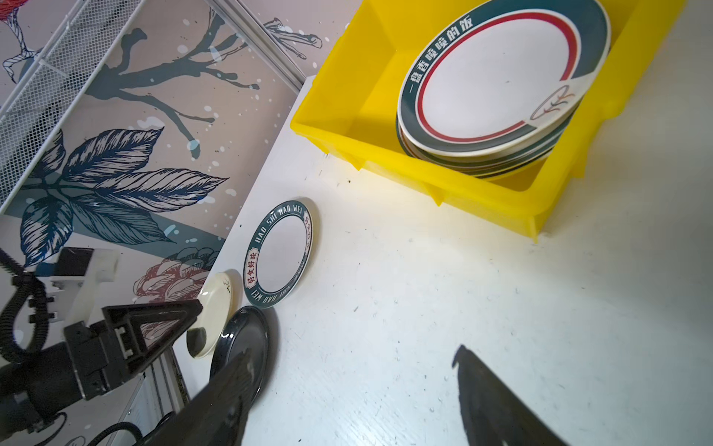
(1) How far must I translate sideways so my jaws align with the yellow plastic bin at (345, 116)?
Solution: left 1.2 cm
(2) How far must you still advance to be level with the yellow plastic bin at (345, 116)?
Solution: 41.2 cm
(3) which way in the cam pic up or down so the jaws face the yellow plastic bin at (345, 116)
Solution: up
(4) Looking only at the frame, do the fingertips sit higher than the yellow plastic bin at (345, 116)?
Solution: no
